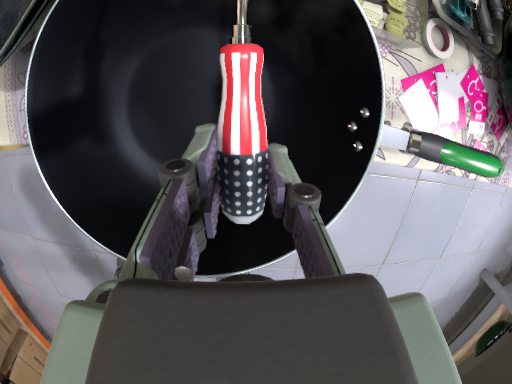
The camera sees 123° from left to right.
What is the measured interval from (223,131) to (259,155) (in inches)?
0.89

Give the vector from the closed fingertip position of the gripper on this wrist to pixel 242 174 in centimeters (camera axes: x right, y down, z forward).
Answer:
(0.0, 0.2, -0.8)

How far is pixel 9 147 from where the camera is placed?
1.156ft

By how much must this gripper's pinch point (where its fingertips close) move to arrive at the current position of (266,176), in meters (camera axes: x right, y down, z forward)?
(0.013, 0.003, 0.003)

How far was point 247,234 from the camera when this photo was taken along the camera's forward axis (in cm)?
24.7

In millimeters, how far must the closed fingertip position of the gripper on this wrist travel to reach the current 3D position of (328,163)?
117

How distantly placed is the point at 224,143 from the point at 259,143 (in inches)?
0.71

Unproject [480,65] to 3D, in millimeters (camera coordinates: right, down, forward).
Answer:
(351, -198, 216)

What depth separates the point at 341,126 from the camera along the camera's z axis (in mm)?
204

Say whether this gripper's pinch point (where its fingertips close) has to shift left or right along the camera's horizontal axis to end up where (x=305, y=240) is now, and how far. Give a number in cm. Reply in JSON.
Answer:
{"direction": "right", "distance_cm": 2.5}

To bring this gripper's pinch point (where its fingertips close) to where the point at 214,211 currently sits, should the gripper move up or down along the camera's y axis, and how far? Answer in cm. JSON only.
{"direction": "down", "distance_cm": 2.1}

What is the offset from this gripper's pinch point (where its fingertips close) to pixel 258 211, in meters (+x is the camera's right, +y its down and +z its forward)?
(0.009, 0.023, 0.011)

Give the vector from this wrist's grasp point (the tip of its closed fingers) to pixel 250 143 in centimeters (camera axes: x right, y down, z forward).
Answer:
(0.5, -1.3, -1.4)

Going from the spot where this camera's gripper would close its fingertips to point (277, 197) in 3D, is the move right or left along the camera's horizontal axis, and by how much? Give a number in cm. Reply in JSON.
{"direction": "right", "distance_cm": 1.7}

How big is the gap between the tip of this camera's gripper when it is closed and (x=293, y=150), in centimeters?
12.9

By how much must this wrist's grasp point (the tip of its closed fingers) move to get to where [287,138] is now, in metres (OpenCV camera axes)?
(0.041, -0.046, 0.117)

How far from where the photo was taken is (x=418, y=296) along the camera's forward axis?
0.134ft

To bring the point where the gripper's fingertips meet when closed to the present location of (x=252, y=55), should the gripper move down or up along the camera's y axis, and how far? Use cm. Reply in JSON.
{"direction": "up", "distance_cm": 5.3}

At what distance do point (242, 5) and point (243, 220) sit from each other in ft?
0.392

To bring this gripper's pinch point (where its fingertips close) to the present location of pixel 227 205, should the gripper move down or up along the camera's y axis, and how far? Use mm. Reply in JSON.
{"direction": "down", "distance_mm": 19}
